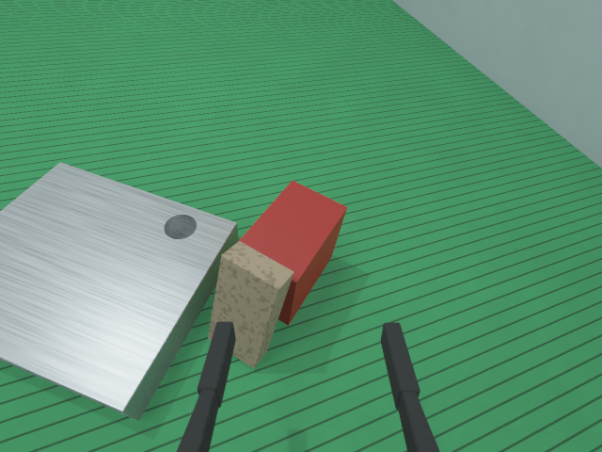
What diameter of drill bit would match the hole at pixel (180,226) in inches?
1.0 in
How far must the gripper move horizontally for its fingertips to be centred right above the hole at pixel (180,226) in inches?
5.5 in
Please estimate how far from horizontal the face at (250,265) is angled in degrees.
18 deg
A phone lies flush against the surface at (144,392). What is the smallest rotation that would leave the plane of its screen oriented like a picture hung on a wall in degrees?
0 deg
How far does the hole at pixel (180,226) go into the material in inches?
1.0 in
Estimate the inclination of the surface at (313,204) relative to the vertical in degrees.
90 deg
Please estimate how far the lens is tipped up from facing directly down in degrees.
38 deg
